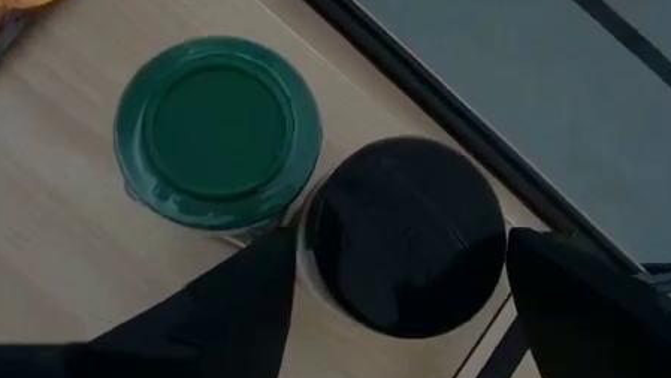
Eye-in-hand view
> In the wrist image, what vertical offset does the dark-lidded jar near x=404, y=236 have from the end effector's pointing axis, in cm?
0.8 up
